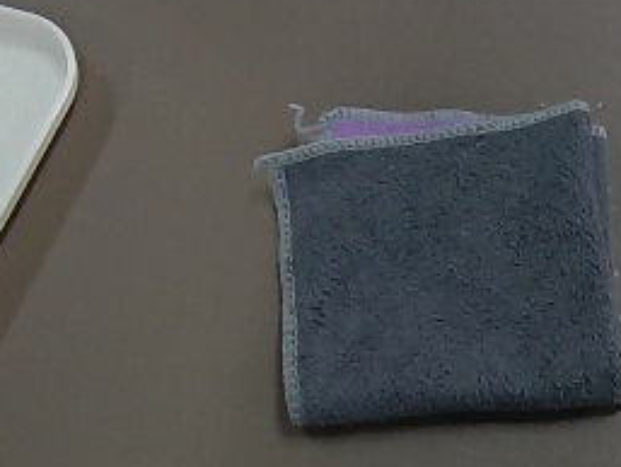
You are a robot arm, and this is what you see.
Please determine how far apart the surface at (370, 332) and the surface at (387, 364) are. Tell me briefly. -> approx 15 mm
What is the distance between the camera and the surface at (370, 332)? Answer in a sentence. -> It's 408 mm away.
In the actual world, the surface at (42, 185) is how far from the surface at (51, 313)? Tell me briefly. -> Around 60 mm.
